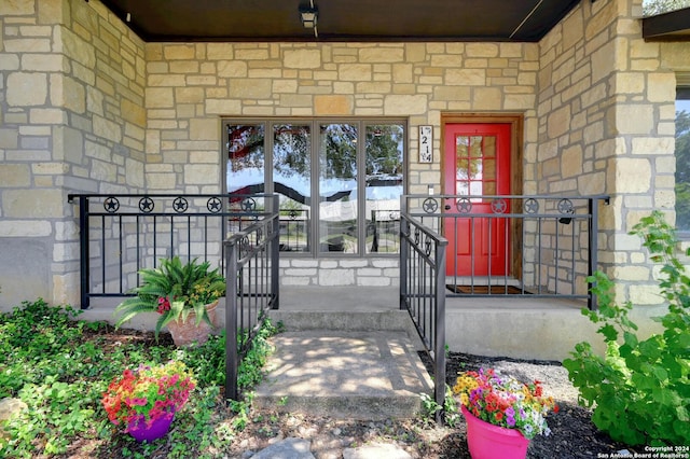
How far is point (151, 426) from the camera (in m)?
1.761
